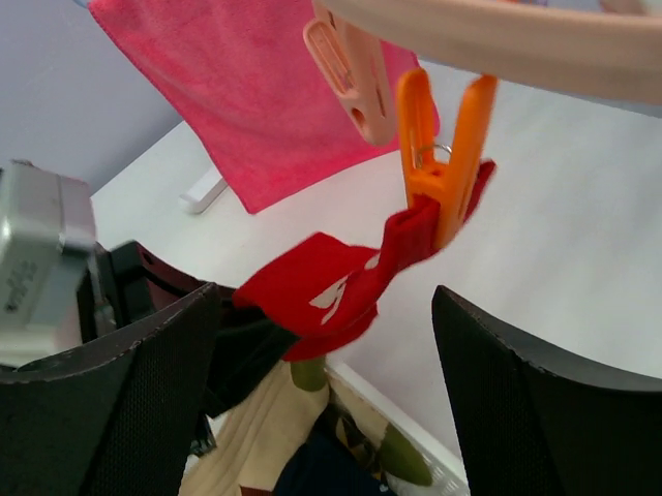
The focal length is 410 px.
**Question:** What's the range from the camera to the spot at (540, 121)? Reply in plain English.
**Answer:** That's 52.4cm.

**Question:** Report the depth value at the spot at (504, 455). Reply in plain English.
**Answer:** Looks like 8.7cm.

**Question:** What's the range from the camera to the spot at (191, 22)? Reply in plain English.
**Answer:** Roughly 38.9cm from the viewpoint.

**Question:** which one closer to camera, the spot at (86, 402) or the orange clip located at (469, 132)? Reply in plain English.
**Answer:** Should be the spot at (86, 402).

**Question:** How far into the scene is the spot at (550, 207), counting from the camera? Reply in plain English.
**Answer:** Looks like 45.0cm.

